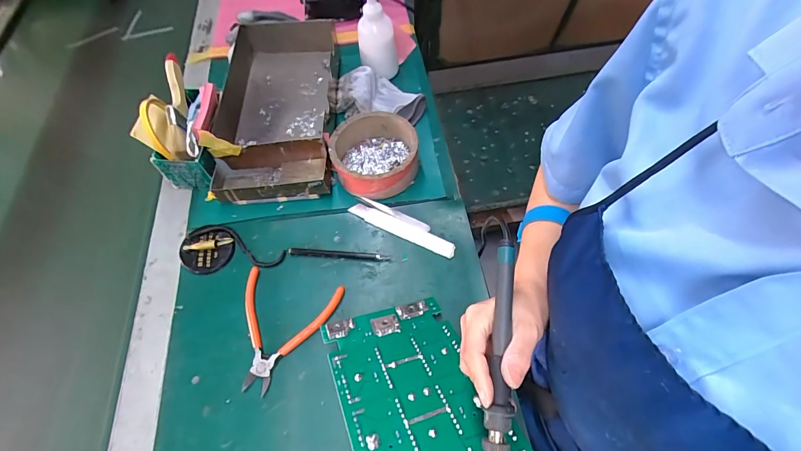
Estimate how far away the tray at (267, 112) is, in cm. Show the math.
Edges: (280, 22), (268, 202)
Physical size parallel to the image plane ≈ 28.7 cm
Size in pixels = sqrt((280 - 268)^2 + (202 - 22)^2) = 180 px
Focal length ≈ 370 px
Distance from the camera = focal length * physical size / size in pixels = 370 * 28.7 / 180 = 59.0 cm
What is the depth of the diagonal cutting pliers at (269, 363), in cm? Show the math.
Edges: (252, 266), (252, 383)
Physical size parallel to the image plane ≈ 14.0 cm
Size in pixels = 383 - 266 = 117 px
Distance from the camera = focal length * physical size / size in pixels = 370 * 14.0 / 117 = 44.3 cm
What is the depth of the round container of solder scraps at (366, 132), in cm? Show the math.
Edges: (329, 155), (418, 155)
Physical size parallel to the image plane ≈ 12.9 cm
Size in pixels = 418 - 329 = 89 px
Distance from the camera = focal length * physical size / size in pixels = 370 * 12.9 / 89 = 53.6 cm
